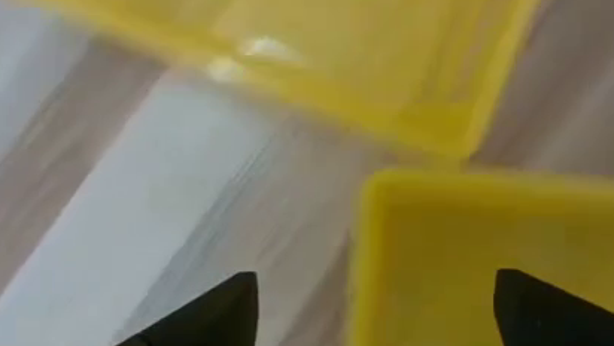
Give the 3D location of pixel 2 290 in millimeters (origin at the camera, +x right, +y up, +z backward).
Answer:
(-121, -47, -193)

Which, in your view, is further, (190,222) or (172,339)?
(190,222)

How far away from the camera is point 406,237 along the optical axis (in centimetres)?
19.0

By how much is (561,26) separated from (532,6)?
13mm

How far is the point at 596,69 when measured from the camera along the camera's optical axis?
18.5 centimetres

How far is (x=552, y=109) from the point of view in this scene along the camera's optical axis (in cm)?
18.6

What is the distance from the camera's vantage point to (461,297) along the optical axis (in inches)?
7.49

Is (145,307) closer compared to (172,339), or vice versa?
(172,339)

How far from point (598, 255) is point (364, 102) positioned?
0.374 ft

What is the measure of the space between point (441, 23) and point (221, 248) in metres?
0.12

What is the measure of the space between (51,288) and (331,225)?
114 millimetres

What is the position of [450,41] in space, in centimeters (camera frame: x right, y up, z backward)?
(5.5, 5.0, -18.5)

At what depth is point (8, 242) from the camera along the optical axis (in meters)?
0.19

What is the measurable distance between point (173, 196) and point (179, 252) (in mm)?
22

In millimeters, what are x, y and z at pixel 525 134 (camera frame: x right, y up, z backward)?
(86, 15, -186)

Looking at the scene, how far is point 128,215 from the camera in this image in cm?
19.0

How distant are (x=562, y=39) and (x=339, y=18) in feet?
0.28

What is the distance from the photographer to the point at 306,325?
0.628 feet

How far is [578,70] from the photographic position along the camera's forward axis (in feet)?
0.61

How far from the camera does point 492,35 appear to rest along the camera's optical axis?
0.18 meters

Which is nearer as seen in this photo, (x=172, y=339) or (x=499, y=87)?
(x=172, y=339)
